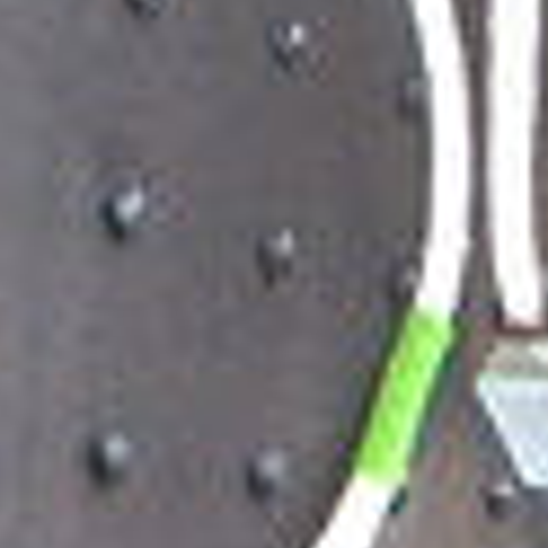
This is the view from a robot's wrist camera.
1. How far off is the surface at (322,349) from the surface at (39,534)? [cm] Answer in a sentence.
Measured in 3D, the distance from the surface at (39,534) to the surface at (322,349) is 4.7cm.
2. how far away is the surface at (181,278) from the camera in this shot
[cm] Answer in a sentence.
The range from the camera to the surface at (181,278) is 12.5cm.
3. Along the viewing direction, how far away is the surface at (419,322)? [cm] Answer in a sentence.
The camera is separated from the surface at (419,322) by 14.1cm.
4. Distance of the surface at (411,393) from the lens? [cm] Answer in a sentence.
The surface at (411,393) is at a depth of 13.8cm.
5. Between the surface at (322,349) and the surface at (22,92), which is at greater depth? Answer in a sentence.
Between the surface at (322,349) and the surface at (22,92), the object deeper in the scene is the surface at (322,349).
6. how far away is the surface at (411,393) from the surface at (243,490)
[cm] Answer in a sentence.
The 3D distance between the surface at (243,490) and the surface at (411,393) comes to 2.8cm.
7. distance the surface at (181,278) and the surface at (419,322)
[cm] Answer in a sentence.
The distance of the surface at (181,278) from the surface at (419,322) is about 3.9cm.
